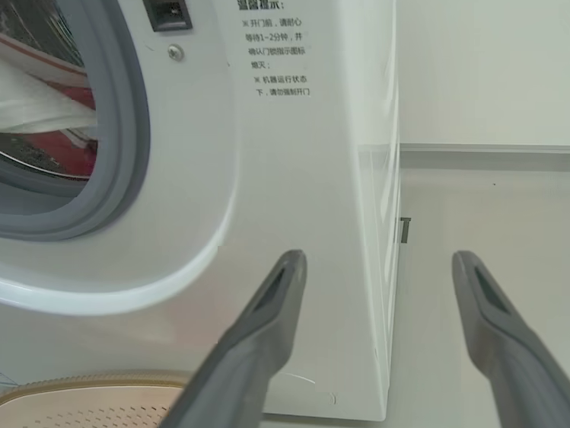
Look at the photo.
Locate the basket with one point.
[68, 384]
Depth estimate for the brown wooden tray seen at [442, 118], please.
Brown wooden tray not found.
